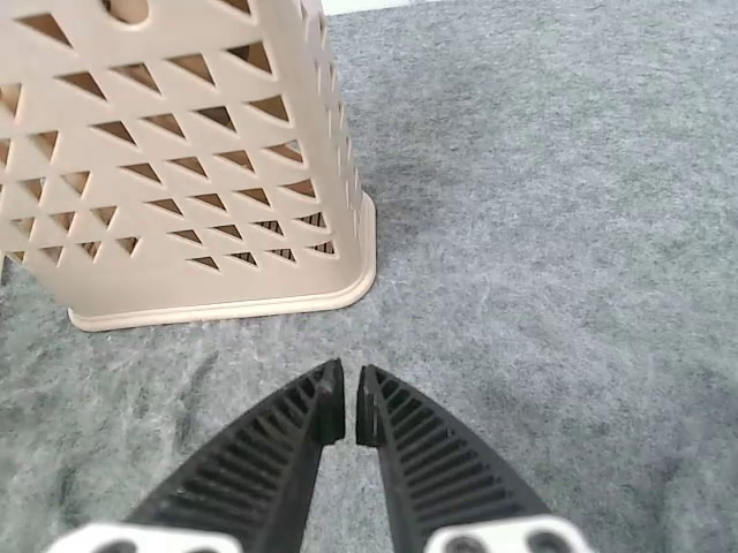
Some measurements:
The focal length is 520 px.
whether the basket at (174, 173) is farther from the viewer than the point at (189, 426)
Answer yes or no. No.
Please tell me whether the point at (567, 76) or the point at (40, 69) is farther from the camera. The point at (567, 76).
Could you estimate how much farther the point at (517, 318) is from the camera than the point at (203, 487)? 118 mm.
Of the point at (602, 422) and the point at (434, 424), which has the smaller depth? The point at (434, 424).
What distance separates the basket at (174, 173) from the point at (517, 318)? 134 mm.
